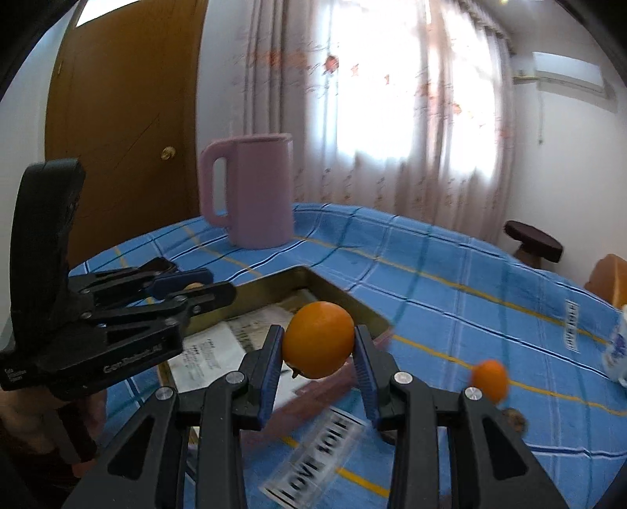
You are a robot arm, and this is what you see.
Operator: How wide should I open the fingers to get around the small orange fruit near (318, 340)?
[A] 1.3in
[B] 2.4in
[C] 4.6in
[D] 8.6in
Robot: [A]
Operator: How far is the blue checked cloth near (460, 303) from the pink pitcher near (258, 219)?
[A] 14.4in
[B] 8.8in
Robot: [A]
